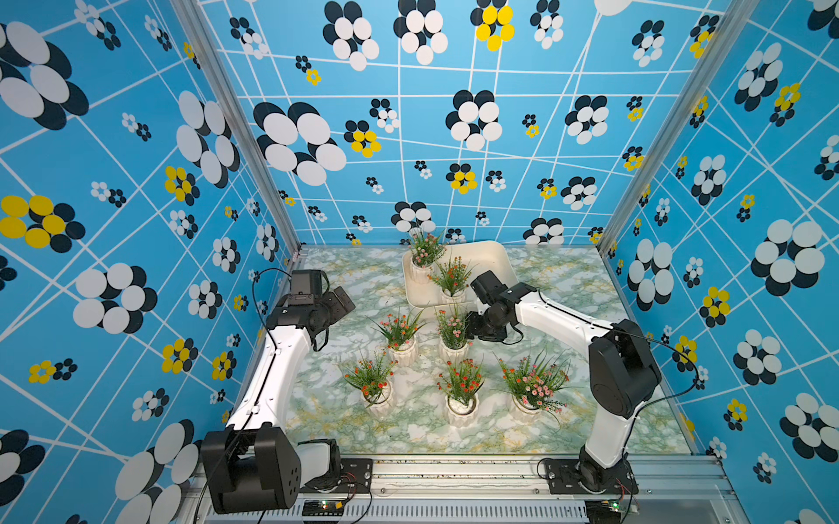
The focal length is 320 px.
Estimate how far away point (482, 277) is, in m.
0.752
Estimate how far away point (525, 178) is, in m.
1.047
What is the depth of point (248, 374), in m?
0.968
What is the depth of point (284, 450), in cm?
41.8
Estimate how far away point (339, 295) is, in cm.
76.9
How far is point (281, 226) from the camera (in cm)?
117.3
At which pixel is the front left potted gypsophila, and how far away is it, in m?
(374, 378), 0.787 m
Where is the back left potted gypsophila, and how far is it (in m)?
(425, 249), 1.021 m
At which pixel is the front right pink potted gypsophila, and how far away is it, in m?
(535, 386), 0.735 m
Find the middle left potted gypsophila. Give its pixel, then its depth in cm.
(400, 331), 85.1 cm
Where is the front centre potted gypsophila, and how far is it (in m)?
(460, 384), 0.737 m
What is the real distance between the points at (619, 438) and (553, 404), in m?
0.197
